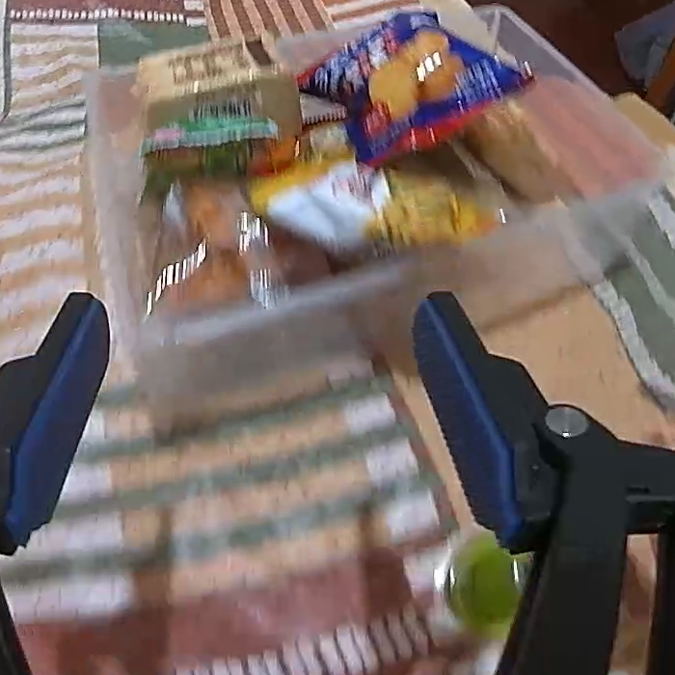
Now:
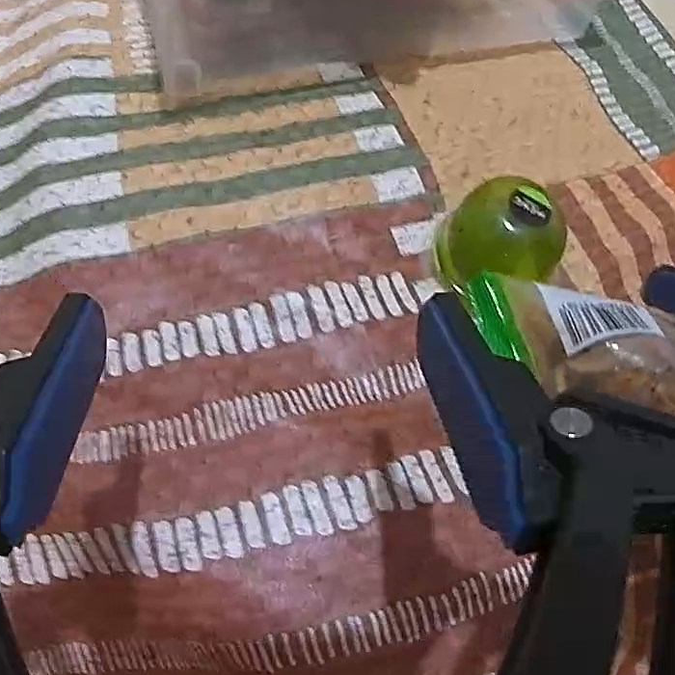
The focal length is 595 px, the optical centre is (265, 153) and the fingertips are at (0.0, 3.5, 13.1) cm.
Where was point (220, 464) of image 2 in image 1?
out of view
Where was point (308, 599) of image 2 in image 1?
out of view
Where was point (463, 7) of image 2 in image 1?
[481, 262]
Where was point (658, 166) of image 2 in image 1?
out of view
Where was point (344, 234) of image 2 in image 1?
[356, 580]
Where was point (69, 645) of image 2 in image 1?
out of view
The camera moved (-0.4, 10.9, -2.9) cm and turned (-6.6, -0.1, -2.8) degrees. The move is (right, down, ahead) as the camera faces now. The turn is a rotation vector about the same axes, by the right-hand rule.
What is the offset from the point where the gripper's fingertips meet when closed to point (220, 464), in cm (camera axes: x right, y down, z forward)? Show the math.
In image 1: out of view, so can't triangulate
Depth ≈ 16.1 cm
Right of the camera ≈ -1.4 cm
Down from the camera ≈ 9.4 cm
Offset = (right, down, depth) − fingertips = (-1.4, 9.4, 16.1) − (0.0, 3.5, 13.1) = (-1.4, 5.9, 3.0) cm
Between the fingers? no
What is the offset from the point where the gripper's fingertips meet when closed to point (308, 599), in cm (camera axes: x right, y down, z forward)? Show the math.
In image 1: out of view, so can't triangulate
Depth ≈ 13.1 cm
Right of the camera ≈ 1.2 cm
Down from the camera ≈ 12.5 cm
Offset = (right, down, depth) − fingertips = (1.2, 12.5, 13.1) − (0.0, 3.5, 13.1) = (1.2, 9.0, 0.0) cm
Between the fingers? no
